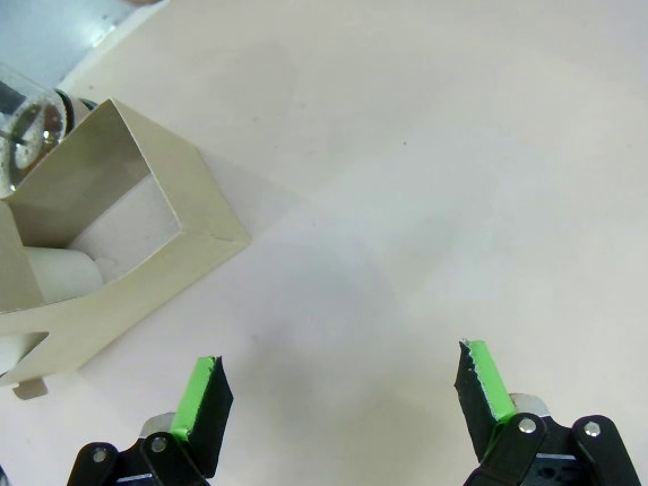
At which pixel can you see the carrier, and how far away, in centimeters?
(145, 216), 26.6 centimeters

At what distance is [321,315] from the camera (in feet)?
0.792

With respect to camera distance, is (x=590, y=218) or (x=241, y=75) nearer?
(x=590, y=218)

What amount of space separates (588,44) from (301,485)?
0.365 meters

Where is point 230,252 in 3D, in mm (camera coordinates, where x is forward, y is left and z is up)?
(242, 56, -6)

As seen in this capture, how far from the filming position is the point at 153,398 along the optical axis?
254 millimetres

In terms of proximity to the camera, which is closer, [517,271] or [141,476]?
[141,476]

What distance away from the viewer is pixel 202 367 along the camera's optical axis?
0.412 ft

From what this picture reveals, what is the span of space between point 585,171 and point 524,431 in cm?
20.5

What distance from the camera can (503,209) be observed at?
23.0cm

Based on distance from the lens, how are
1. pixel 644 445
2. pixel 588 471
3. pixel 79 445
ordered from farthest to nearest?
pixel 79 445 → pixel 644 445 → pixel 588 471

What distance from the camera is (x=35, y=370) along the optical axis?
20.6 cm

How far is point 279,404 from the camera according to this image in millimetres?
240

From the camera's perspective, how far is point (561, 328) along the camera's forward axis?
0.218m

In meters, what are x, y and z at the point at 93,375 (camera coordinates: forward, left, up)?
(0.263, 0.174, -0.098)

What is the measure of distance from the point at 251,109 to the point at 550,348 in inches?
9.64

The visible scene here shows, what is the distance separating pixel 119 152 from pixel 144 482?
189 mm

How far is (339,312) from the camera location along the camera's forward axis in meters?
0.240
